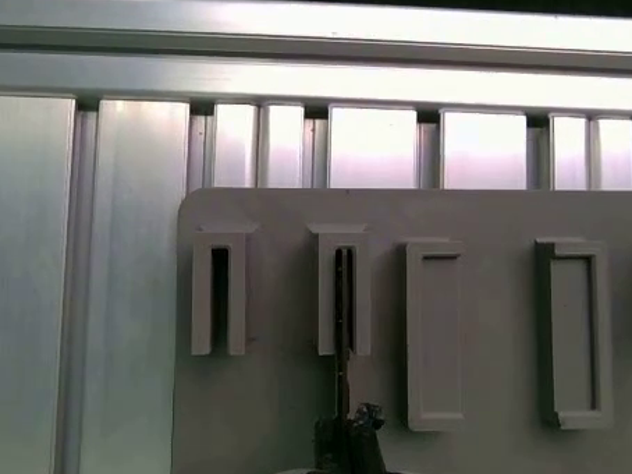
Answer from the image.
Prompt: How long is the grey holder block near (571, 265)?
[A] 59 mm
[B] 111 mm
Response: A

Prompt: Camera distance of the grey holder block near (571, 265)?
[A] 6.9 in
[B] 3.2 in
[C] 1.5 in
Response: A

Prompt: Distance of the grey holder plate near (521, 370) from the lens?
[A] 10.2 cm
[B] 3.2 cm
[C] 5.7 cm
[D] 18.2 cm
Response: D

